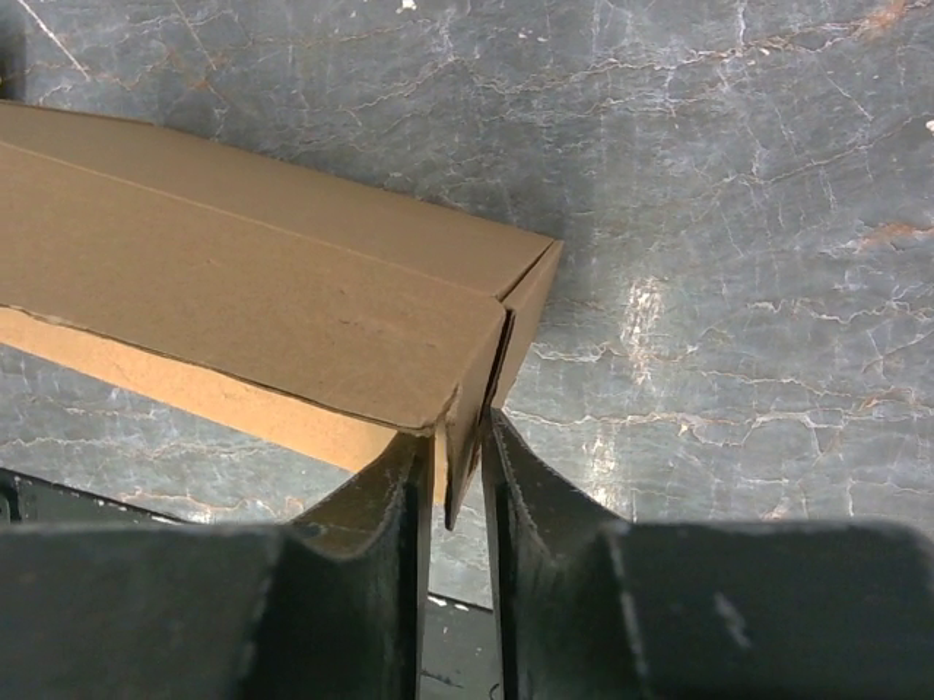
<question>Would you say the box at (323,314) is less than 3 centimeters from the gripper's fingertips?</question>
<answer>No.</answer>
